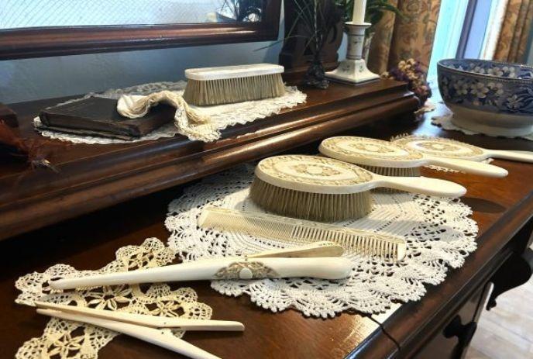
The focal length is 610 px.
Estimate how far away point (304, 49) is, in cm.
96.9
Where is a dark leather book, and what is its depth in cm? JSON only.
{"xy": [104, 119], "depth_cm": 61.1}
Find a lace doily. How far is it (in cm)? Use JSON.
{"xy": [367, 277], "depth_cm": 52.1}
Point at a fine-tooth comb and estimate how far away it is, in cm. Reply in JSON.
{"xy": [304, 232], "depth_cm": 57.6}
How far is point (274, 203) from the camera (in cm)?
60.9
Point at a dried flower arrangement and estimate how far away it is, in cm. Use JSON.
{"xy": [410, 77], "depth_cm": 99.3}
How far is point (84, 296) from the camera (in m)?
0.490
